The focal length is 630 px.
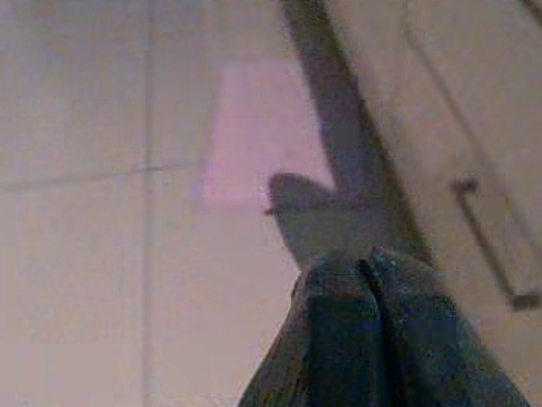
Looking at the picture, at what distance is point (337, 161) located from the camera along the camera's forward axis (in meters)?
1.151

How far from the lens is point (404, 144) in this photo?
3.328 feet

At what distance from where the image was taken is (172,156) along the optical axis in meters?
1.167

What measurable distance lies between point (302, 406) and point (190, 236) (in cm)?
97.2

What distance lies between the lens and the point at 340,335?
0.225 ft

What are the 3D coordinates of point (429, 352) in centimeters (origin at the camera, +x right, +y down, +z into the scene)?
(1.7, 1.6, 6.6)

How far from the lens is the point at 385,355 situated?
0.069 metres

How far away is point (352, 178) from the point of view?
111.4cm

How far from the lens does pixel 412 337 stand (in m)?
0.068

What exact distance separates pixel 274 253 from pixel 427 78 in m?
0.359

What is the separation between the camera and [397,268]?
0.083m

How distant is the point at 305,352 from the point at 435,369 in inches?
0.55

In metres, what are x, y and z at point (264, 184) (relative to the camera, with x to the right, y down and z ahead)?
(-0.011, -0.032, 1.109)

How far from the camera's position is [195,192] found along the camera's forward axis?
3.599 feet

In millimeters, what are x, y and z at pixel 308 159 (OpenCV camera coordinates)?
(71, -79, 1157)

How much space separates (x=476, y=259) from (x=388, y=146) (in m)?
0.415

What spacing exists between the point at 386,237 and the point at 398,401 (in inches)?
38.01

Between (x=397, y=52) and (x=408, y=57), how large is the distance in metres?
0.059
